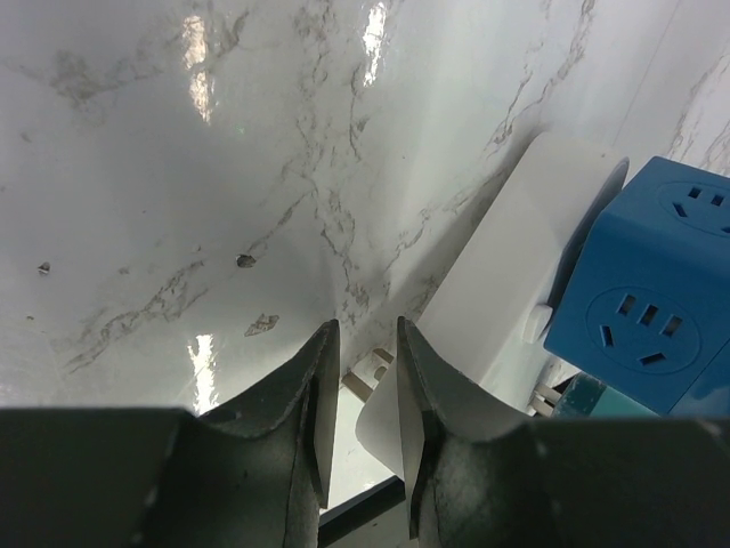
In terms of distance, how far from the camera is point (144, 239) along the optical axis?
10.2cm

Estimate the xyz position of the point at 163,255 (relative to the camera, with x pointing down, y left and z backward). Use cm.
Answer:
(-0.5, 5.0, -10.6)

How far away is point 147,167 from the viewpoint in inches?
3.70

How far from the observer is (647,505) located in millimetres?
30

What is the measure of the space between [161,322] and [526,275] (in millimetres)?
108

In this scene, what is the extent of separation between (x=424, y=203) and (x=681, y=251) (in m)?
0.075

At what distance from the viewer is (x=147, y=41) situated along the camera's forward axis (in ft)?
0.270

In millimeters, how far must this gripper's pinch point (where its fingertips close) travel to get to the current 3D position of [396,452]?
42

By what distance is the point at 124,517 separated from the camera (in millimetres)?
30

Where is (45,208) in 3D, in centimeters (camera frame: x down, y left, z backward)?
(-1.3, 6.4, -8.7)

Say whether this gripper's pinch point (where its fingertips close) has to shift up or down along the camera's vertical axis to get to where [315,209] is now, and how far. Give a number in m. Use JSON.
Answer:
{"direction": "up", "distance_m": 0.037}

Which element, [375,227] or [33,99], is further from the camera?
[375,227]

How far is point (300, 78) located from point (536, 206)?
3.43 inches

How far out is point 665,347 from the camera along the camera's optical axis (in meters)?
0.132

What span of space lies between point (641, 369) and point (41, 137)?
0.545 ft

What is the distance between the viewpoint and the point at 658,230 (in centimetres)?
12.6

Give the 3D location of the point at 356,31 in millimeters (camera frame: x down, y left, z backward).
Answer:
(-58, 4, -105)

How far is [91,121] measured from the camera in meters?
0.084

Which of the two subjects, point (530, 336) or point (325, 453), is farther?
point (530, 336)

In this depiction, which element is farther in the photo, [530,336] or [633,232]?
[530,336]

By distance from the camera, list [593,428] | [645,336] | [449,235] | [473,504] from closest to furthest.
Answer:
[593,428] < [473,504] < [645,336] < [449,235]

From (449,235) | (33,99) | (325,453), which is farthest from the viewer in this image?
(449,235)

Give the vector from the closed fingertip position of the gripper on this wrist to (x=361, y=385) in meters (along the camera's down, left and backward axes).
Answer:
(0.026, 0.003, -0.032)

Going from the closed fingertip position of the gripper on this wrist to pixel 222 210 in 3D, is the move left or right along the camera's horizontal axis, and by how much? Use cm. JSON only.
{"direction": "left", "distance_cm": 3.5}

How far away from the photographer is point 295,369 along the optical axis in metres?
0.101

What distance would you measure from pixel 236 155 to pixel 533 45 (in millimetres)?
101

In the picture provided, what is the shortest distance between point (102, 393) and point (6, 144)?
6.6cm
